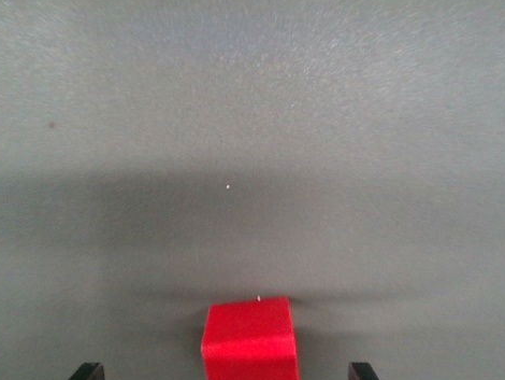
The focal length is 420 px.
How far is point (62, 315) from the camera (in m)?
0.189
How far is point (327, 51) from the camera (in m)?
0.161
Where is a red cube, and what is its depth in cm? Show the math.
Location: (248, 339)
Edges: (204, 363), (295, 353)
Size in the image = √((295 - 204)² + (363 - 353)²) = 92 px
True size ≈ 3.4 cm
Distance = focal length × true size / size in the image = 420 × 3.4 / 92 = 15.5 cm
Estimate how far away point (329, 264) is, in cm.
18.3
